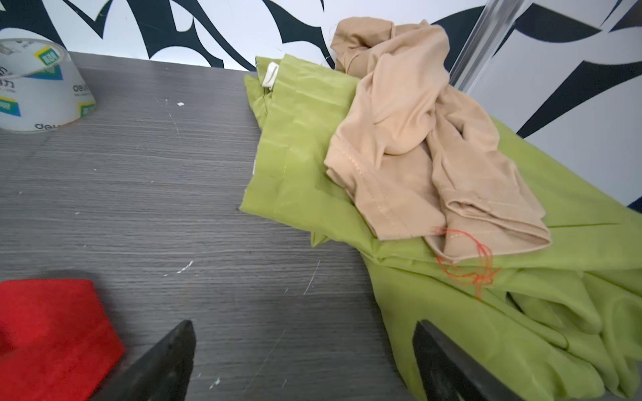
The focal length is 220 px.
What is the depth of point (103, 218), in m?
0.177
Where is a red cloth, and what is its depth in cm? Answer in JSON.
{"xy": [61, 347], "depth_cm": 11.1}
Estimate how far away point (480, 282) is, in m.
0.131
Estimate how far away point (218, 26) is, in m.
0.352
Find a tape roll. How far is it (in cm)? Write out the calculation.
Position in the image: (45, 95)
Edges: (47, 41), (47, 129)
Size in the image = 129 - 41 = 88 px
True size ≈ 9.3 cm
Depth = focal length · true size / size in the image = 220 · 9.3 / 88 = 23.3 cm
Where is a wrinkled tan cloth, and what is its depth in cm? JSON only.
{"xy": [422, 170], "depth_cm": 16.7}
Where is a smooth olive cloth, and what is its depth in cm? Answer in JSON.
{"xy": [560, 346], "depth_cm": 12.3}
